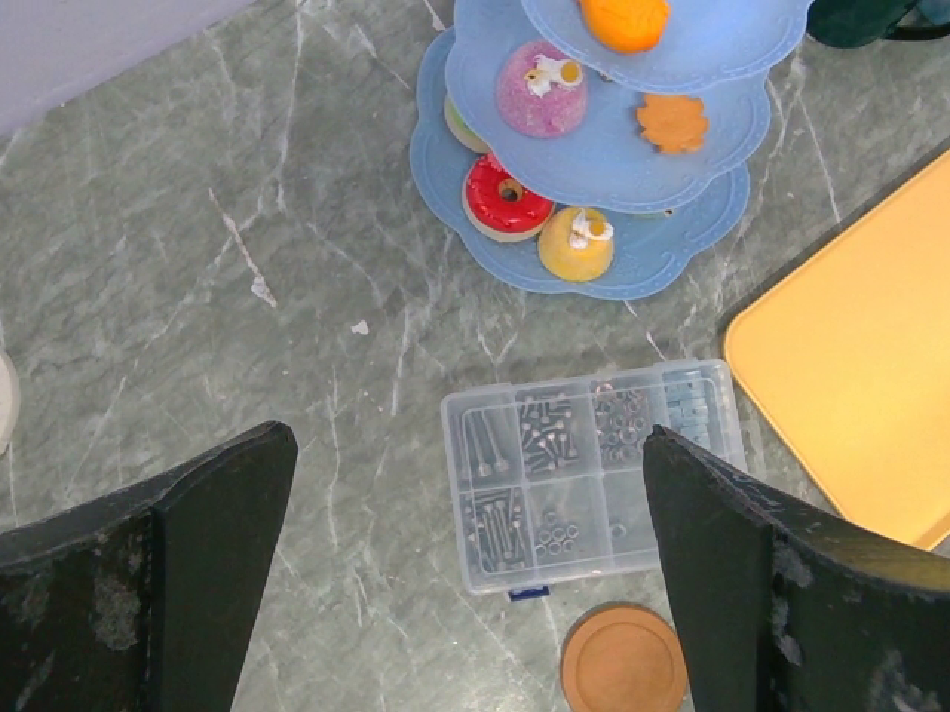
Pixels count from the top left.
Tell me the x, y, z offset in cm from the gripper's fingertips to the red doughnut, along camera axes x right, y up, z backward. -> (1.8, 12.4, -31.0)
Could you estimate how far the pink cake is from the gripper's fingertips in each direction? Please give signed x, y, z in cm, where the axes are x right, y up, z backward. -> (3.5, 16.8, -21.1)
